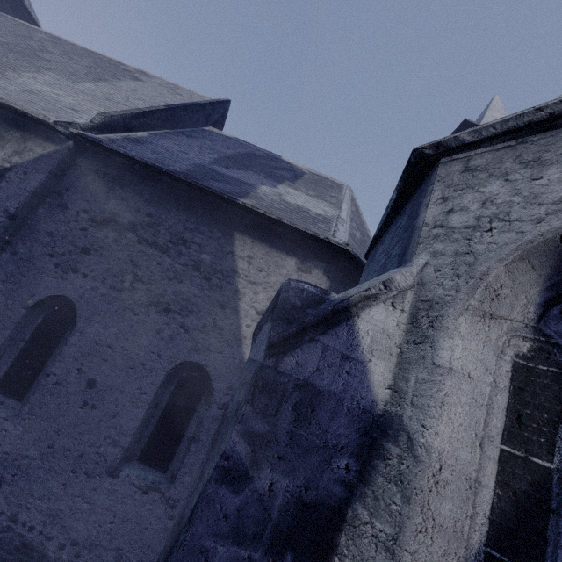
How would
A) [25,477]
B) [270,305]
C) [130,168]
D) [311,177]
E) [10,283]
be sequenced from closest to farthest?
[270,305] → [25,477] → [10,283] → [130,168] → [311,177]

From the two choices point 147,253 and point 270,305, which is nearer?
point 270,305

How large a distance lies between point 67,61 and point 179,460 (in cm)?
1266

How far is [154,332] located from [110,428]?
173 cm

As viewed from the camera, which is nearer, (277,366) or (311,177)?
(277,366)

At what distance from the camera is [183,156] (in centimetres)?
718

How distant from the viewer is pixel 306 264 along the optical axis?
5.93 m

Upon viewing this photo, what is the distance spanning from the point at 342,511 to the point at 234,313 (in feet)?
12.5

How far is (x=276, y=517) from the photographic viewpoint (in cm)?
203

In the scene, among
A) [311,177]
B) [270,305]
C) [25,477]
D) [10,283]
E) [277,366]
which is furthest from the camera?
[311,177]

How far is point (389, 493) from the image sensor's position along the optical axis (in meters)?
2.04

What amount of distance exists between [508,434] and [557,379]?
21.5 inches

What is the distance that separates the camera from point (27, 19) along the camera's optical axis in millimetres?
14414

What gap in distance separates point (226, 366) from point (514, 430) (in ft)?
13.9

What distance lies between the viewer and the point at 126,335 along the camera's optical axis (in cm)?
530

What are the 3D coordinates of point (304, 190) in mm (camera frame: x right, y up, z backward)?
(685, 2650, -8273)

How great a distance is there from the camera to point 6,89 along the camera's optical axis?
20.5 ft

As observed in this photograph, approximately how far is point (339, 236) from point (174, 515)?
234 inches

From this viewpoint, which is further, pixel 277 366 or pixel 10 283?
pixel 10 283

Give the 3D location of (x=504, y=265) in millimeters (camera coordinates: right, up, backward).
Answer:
(1793, 123, -2254)

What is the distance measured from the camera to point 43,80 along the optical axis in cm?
745

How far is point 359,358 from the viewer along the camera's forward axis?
2395 mm

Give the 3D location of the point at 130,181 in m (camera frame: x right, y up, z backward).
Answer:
(-3.30, 2.18, -6.16)
